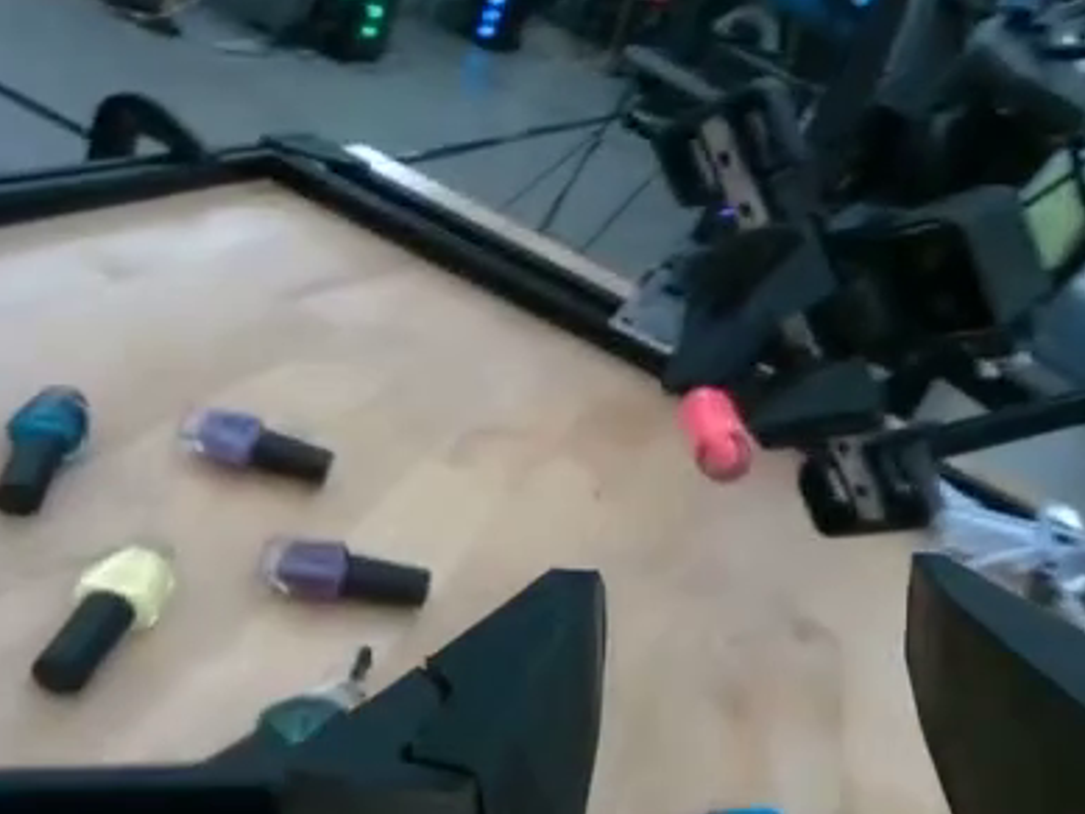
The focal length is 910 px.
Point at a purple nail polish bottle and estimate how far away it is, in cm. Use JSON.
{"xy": [310, 570], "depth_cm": 33.4}
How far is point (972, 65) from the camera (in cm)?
34.7
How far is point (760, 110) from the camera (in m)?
0.323
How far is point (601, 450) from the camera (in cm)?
53.8
